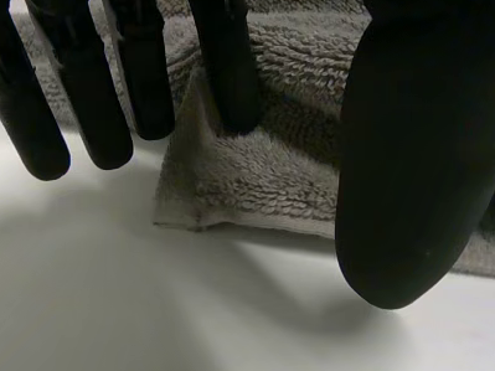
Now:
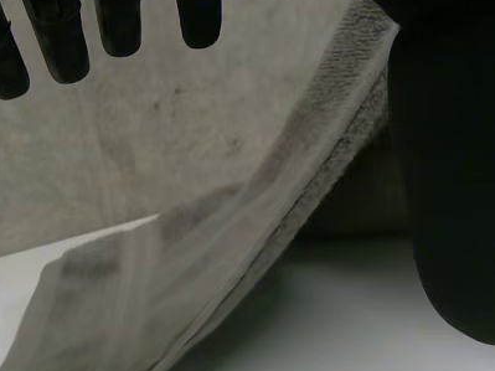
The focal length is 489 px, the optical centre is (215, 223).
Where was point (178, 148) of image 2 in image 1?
out of view
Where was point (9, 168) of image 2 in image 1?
out of view
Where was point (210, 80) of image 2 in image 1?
out of view
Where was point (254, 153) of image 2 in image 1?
out of view
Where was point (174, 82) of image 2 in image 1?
out of view
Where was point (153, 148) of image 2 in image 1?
out of view
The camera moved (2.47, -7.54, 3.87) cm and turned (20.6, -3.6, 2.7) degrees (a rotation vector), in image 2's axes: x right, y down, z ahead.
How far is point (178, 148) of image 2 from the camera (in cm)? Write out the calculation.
Match in image 1: out of view, so can't triangulate
Depth by eye ≈ 71.5 cm
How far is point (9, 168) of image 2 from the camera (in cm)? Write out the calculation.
Match in image 1: out of view, so can't triangulate
Depth by eye ≈ 62.3 cm
